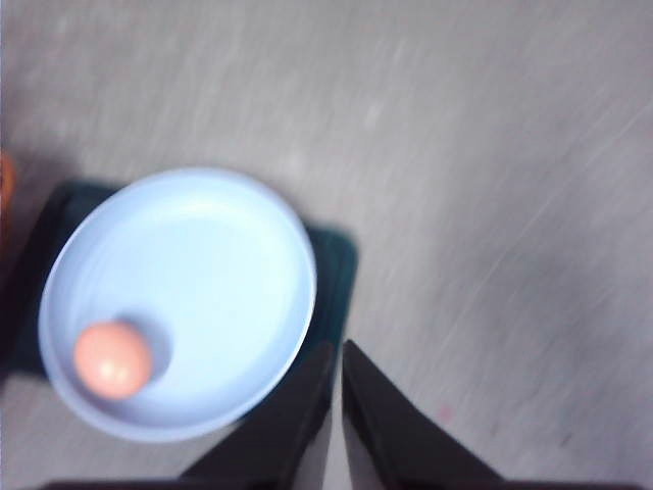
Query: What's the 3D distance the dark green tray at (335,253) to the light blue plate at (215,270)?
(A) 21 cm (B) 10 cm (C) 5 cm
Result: B
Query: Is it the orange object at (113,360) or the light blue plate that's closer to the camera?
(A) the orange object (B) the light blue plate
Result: A
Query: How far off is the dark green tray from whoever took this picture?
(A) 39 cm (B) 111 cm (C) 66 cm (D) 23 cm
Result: A
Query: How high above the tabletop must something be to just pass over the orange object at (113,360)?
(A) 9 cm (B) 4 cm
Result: B
